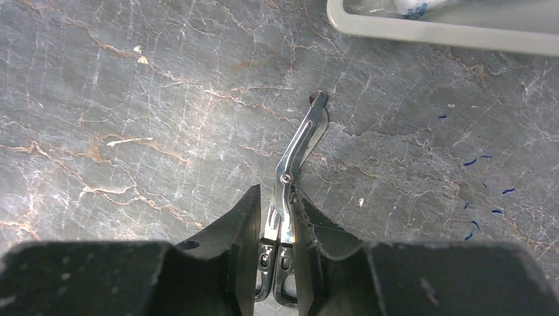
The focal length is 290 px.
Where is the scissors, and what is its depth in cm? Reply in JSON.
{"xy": [276, 240], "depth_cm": 18.8}
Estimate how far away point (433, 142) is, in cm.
16.4
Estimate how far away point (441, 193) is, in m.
0.17
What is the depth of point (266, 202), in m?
0.18
